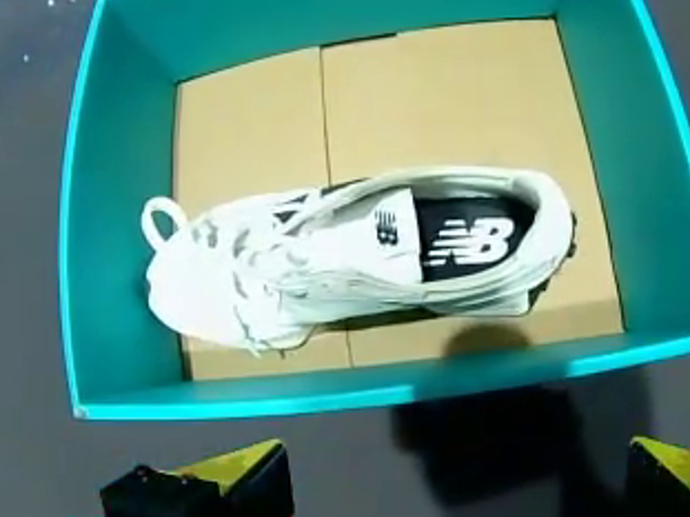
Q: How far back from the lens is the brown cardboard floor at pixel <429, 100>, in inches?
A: about 14.4 inches
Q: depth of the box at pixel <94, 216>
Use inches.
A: about 11.3 inches
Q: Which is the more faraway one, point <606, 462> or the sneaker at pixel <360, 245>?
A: point <606, 462>
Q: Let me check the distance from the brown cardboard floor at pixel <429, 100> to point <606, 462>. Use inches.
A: about 12.7 inches
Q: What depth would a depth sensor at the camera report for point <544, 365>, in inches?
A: about 7.6 inches
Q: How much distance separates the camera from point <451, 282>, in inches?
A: about 9.7 inches
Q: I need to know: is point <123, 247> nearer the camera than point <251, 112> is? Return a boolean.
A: true
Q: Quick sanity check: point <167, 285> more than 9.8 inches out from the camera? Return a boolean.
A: true
